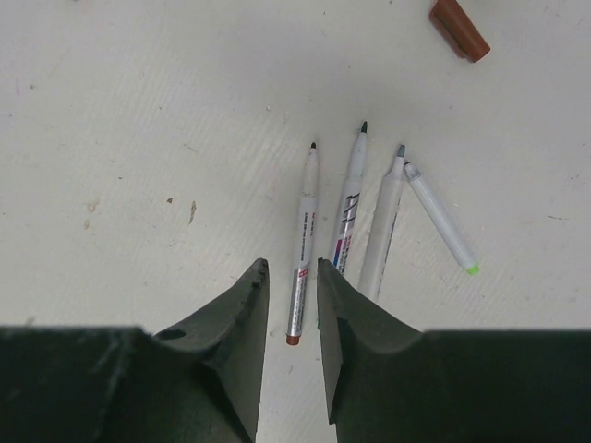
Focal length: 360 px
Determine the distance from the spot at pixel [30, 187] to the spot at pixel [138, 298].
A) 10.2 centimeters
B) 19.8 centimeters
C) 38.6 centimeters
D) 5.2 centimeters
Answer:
A)
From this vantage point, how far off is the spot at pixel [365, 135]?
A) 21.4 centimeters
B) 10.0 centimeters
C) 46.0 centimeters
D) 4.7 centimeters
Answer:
A)
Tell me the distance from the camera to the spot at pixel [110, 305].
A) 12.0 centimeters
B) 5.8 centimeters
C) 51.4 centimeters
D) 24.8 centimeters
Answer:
D)
